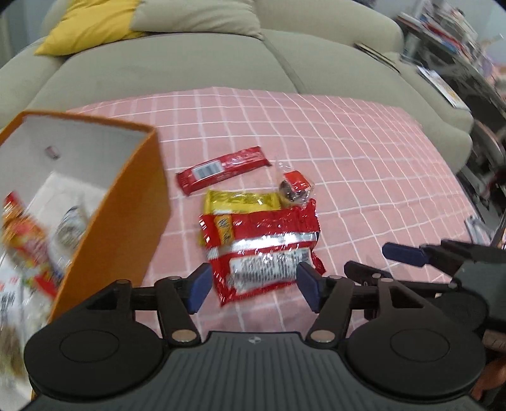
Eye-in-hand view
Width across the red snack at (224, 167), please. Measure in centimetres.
2.9 centimetres.
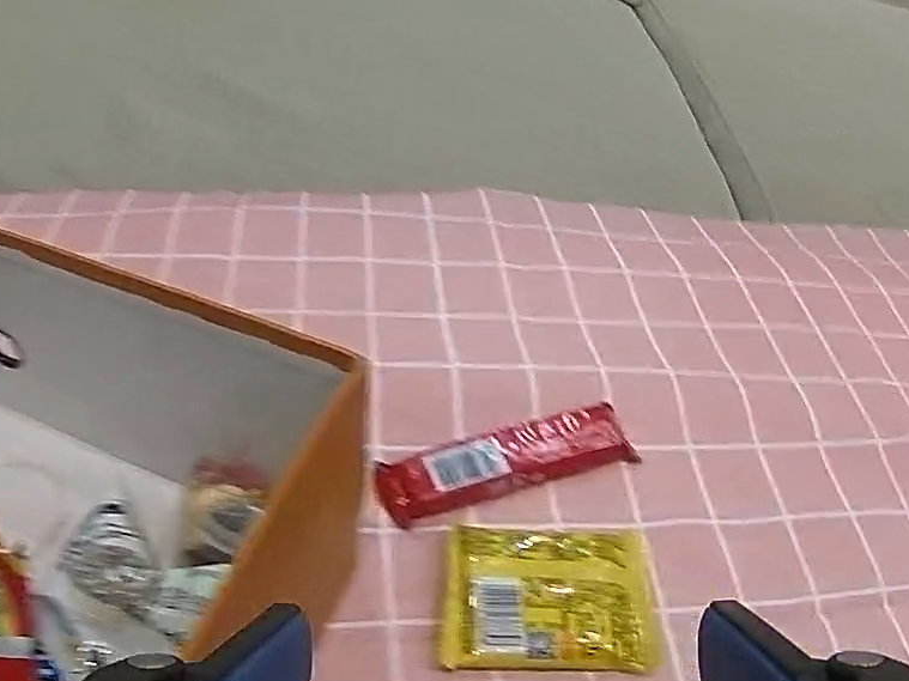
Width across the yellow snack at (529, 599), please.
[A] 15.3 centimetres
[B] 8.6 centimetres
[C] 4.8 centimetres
B
